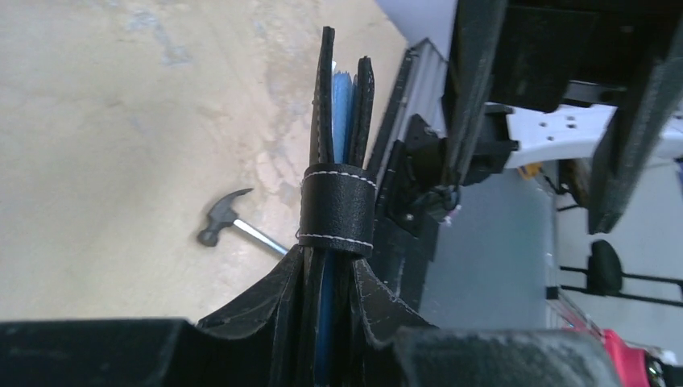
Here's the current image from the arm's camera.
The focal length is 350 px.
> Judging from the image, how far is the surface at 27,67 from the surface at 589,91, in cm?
35.8 centimetres
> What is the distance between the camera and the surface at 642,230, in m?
2.344 metres
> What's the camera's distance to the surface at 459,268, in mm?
551 millimetres
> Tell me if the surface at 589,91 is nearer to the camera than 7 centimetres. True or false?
false
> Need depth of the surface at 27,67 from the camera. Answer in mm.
244 millimetres
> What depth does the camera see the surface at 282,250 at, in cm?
33.7 centimetres
